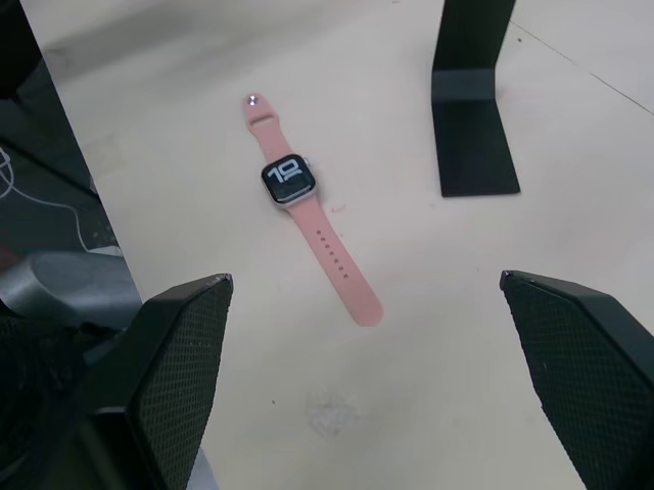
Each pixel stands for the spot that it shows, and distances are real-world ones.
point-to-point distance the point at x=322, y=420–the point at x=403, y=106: 10in.
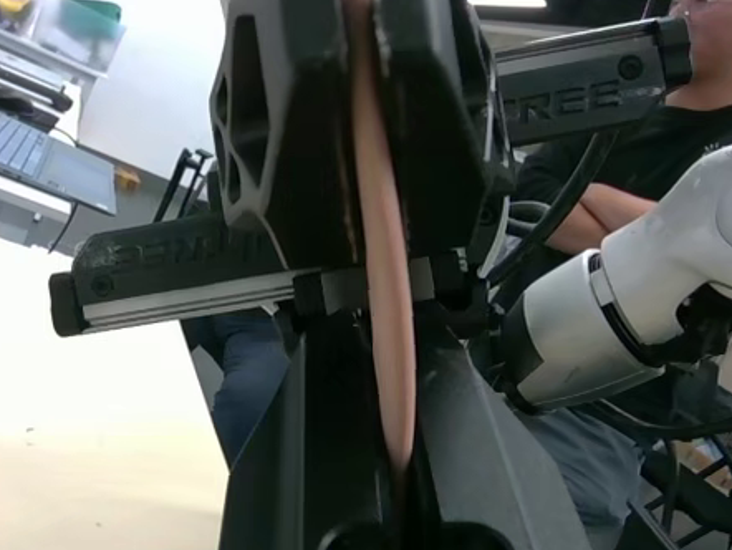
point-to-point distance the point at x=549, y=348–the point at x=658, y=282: 2in.
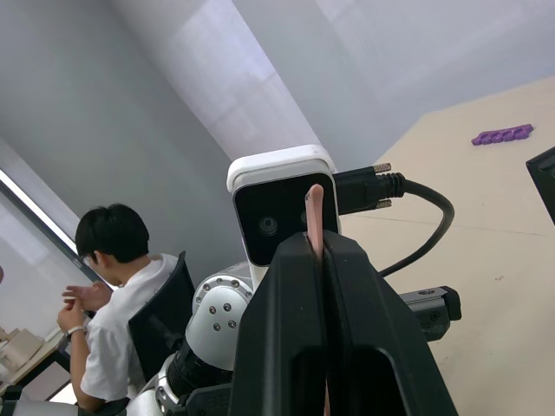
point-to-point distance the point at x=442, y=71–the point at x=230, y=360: 37in.
